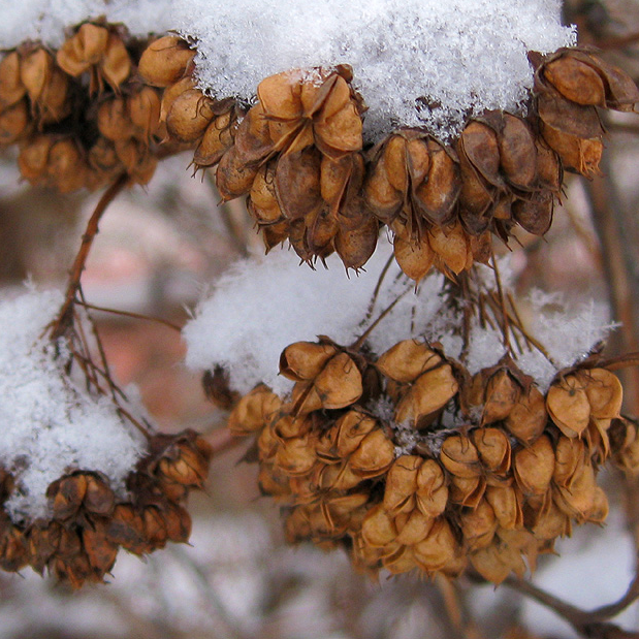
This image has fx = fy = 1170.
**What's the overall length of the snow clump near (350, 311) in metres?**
0.047 m

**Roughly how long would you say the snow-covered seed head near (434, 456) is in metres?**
0.040 m

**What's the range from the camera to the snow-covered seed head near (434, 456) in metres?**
0.115 m

